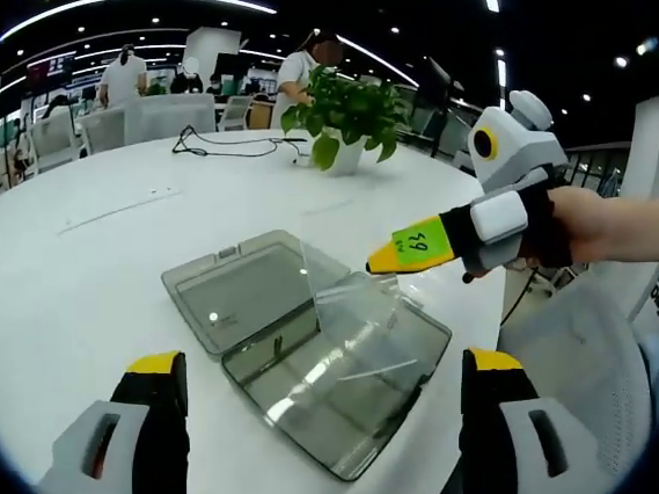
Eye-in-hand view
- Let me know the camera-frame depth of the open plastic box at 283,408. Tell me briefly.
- It's roughly 15.5 centimetres from the lens.
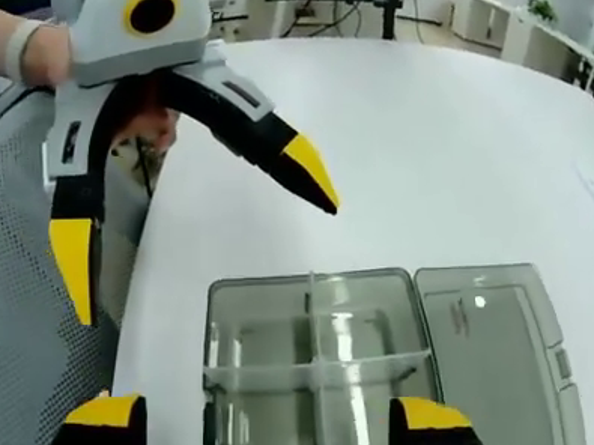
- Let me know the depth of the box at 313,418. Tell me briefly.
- It's roughly 16.0 centimetres from the lens.
